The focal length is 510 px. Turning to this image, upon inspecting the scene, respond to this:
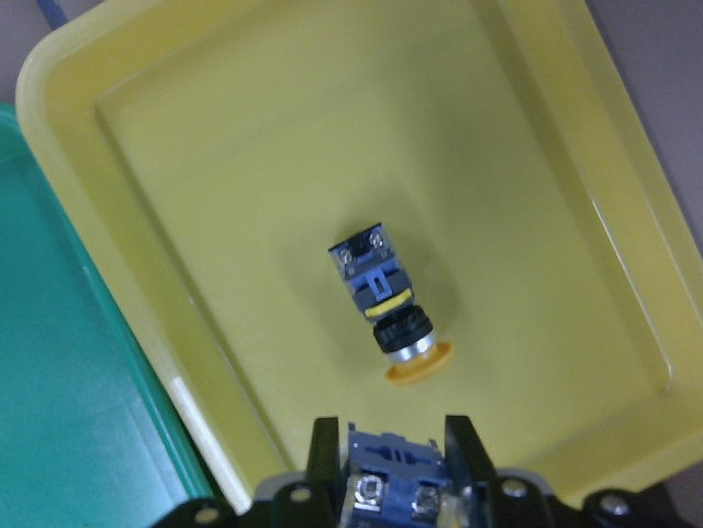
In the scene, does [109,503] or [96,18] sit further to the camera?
[109,503]

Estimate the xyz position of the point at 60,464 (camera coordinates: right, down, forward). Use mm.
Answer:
(-166, 114, 289)

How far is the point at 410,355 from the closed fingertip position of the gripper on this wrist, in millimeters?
89

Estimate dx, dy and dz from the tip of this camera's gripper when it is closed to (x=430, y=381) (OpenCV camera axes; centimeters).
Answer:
(3.0, 0.7, 12.2)

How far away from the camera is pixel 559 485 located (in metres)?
0.27

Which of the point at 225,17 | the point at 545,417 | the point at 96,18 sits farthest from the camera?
the point at 545,417

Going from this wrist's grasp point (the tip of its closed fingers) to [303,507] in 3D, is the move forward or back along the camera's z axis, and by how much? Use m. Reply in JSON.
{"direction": "back", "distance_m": 0.055}

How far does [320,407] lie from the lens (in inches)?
11.17

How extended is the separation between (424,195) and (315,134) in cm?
6.6

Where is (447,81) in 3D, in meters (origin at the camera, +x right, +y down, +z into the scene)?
(0.049, -0.095, 0.267)

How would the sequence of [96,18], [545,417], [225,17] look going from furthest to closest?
1. [545,417]
2. [225,17]
3. [96,18]

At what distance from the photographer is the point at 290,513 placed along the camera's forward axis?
0.338 feet

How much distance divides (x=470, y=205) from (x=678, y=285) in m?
0.11

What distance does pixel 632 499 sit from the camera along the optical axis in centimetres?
10.4

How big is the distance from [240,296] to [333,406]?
8.0 centimetres

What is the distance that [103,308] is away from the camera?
25.5 centimetres

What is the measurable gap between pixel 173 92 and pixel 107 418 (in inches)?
7.18

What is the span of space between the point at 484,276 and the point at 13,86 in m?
0.27

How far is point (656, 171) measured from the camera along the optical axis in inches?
9.62

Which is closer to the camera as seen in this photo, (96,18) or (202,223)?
(96,18)

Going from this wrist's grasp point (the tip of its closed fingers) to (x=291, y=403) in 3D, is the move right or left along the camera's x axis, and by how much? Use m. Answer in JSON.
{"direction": "left", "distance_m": 0.046}

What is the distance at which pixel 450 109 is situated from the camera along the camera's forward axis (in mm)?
268

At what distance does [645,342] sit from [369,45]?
0.711ft

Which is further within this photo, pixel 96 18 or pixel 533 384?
pixel 533 384

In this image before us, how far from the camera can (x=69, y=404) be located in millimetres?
285

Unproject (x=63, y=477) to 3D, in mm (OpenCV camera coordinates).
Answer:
(-166, 122, 290)

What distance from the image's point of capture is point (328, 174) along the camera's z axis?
271 mm
